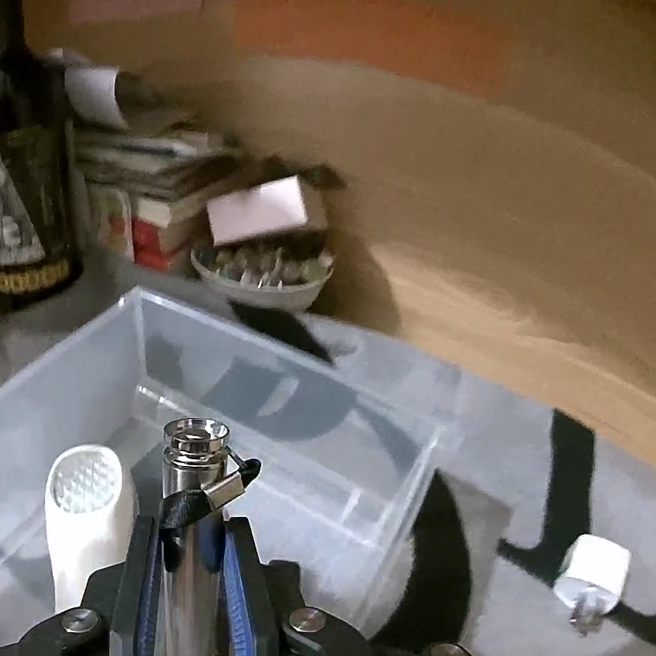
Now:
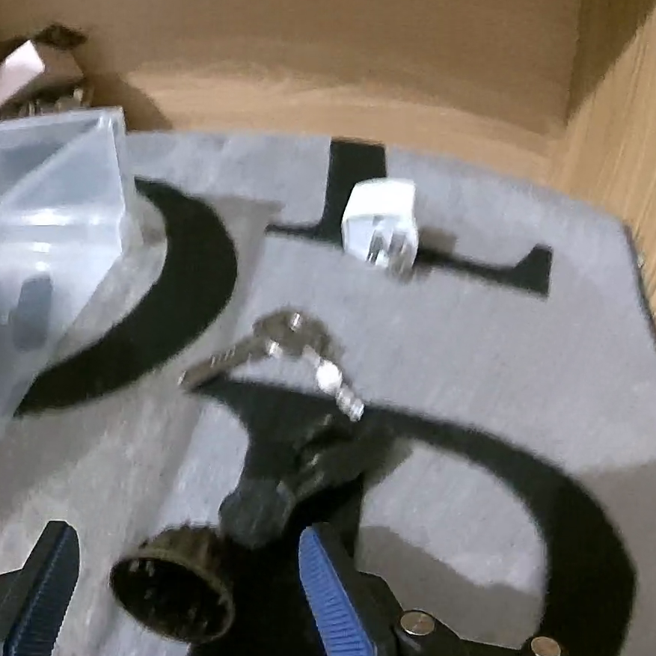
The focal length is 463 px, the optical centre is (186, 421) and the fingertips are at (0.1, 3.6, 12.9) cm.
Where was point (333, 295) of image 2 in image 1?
[533, 645]
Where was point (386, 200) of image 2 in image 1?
[603, 564]
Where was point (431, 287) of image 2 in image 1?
[599, 639]
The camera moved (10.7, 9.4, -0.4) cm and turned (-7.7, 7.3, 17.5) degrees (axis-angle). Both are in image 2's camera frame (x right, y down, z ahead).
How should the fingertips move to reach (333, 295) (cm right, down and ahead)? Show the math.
In image 1: (533, 645)
Lens distortion: too large to triangulate
Depth: about 20.0 cm
Right of the camera: about 6.8 cm
Down from the camera: about -5.8 cm
Offset = (right, down, depth) - fingertips = (6.8, -5.8, 20.0) - (0.1, 3.6, 12.9) = (6.7, -9.4, 7.1) cm
Would the fingertips close on that exact spot? no
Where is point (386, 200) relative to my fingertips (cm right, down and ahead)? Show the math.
In image 1: (603, 564)
Lens distortion: too large to triangulate
Depth: about 18.9 cm
Right of the camera: about 9.6 cm
Down from the camera: about -10.7 cm
Offset = (right, down, depth) - fingertips = (9.6, -10.7, 18.9) - (0.1, 3.6, 12.9) = (9.5, -14.3, 6.0) cm
Would the fingertips close on that exact spot? no
